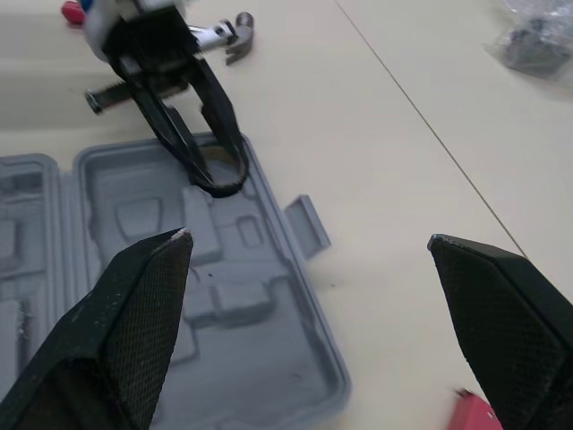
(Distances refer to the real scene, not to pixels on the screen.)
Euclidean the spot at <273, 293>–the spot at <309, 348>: 4 cm
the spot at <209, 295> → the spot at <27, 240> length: 11 cm
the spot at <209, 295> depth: 20 cm
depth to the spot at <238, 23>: 37 cm
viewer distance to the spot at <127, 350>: 6 cm
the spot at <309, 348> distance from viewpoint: 20 cm
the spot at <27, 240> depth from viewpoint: 20 cm
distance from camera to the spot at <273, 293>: 21 cm
